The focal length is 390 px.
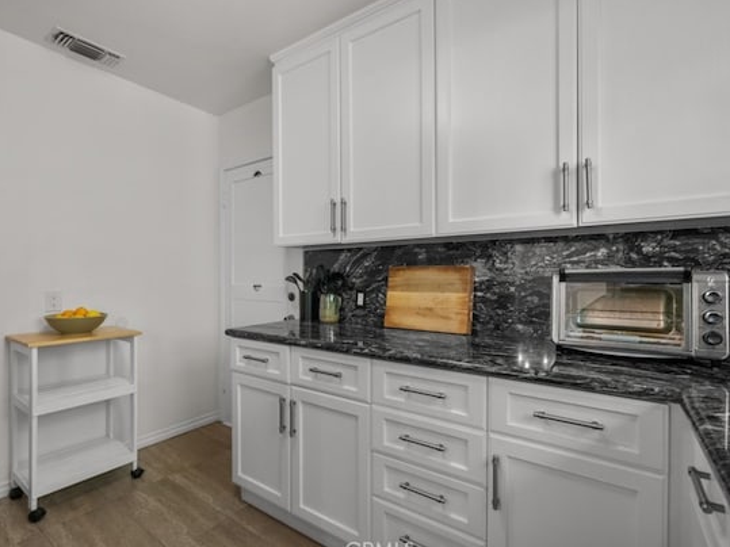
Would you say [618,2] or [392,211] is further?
[392,211]

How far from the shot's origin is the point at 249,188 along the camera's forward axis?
9.86ft

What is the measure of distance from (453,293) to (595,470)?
982 millimetres

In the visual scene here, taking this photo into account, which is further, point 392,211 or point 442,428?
point 392,211

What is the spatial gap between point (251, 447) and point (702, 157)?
7.15 ft

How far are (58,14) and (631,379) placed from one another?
2.95m

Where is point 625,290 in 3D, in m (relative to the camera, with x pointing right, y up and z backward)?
(0.90, -0.06, -1.43)

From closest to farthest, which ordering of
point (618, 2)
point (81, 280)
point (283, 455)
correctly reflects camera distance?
point (618, 2) < point (283, 455) < point (81, 280)

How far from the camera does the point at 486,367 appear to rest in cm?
130

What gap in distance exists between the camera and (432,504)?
1.43 meters

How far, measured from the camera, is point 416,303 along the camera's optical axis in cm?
210

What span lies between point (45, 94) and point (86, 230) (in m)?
0.83

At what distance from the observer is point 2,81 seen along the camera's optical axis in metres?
2.08

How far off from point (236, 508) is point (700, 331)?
7.03ft

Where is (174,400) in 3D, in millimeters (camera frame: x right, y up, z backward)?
(-1463, -969, -2931)

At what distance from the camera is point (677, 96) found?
1.32 metres

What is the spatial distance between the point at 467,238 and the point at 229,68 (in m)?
1.89

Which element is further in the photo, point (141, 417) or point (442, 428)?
point (141, 417)

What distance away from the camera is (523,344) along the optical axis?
166 cm

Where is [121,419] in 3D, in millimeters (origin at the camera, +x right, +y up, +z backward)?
(-1642, -980, -2559)

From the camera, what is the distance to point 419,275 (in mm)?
2126

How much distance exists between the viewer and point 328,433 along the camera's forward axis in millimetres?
1703

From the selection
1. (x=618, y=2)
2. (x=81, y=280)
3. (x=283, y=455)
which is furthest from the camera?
(x=81, y=280)
